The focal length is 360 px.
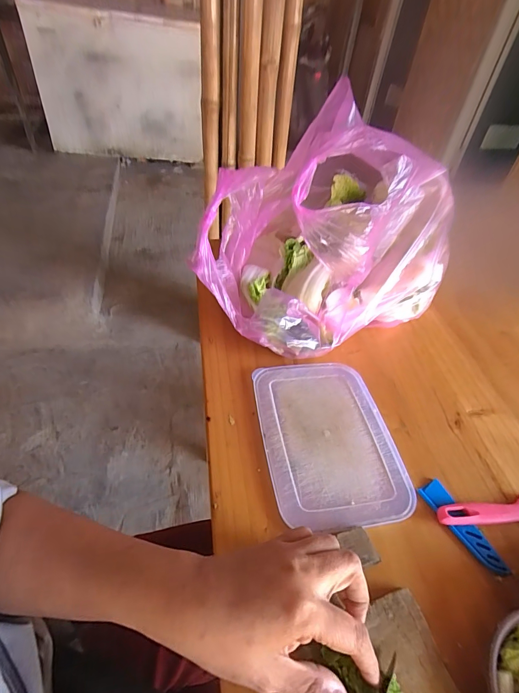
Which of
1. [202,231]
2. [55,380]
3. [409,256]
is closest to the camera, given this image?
[202,231]

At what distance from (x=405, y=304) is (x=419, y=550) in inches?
11.60

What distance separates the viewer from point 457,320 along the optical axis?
0.56m

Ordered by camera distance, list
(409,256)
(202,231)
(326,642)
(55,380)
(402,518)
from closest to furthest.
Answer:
(326,642) → (402,518) → (202,231) → (409,256) → (55,380)

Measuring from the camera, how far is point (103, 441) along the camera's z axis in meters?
1.18

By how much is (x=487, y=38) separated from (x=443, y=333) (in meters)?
2.51

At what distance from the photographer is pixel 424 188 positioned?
43.7cm

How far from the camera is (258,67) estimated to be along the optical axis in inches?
33.47

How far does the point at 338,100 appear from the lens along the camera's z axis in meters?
0.41

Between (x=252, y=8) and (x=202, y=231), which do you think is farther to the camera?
(x=252, y=8)

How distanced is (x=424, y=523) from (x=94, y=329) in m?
1.49

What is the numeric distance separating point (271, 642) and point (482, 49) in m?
2.92

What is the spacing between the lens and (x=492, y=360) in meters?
0.51

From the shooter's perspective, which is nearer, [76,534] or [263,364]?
[76,534]

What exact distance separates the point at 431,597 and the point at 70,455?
114.1 centimetres

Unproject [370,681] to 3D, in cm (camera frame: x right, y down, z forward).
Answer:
(7.0, 21.0, 22.6)

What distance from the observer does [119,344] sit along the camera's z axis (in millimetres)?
1508

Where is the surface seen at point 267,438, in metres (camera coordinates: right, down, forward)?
(0.009, 0.096, 0.376)

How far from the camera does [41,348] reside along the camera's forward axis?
4.610 ft

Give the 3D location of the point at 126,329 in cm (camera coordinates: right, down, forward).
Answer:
(-58.9, -7.4, 159.9)

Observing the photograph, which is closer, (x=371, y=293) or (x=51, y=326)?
(x=371, y=293)

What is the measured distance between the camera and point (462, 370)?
0.48 meters

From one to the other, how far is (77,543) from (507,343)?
1.923ft
